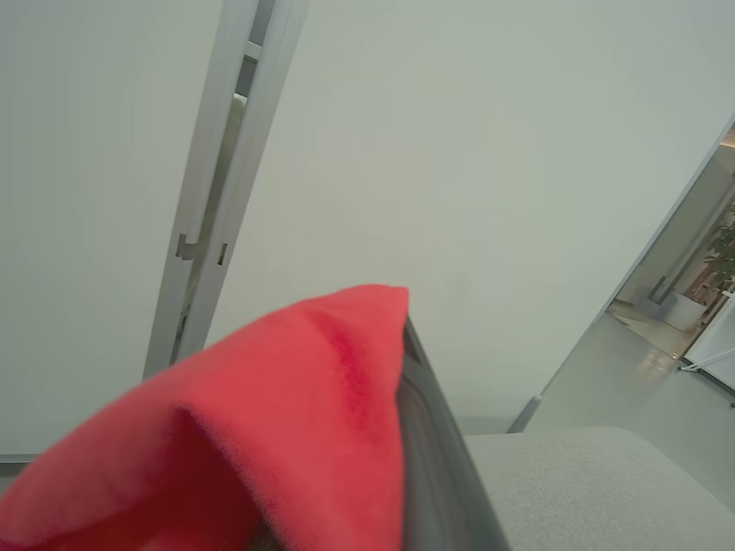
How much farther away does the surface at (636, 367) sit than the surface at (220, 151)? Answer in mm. About 1908 mm.
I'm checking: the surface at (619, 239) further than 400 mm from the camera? Yes.
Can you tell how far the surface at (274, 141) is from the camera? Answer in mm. About 517 mm.
